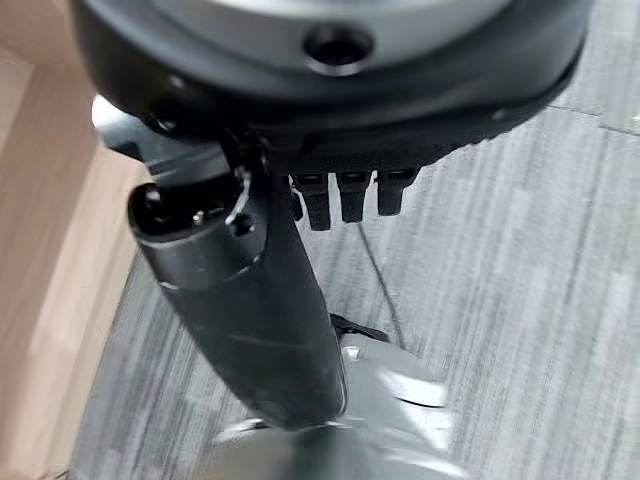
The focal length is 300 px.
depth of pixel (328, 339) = 10.8 cm
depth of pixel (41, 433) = 57.2 cm
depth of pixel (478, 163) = 58.2 cm
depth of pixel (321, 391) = 12.0 cm
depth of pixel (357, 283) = 59.4 cm
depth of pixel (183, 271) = 7.0 cm
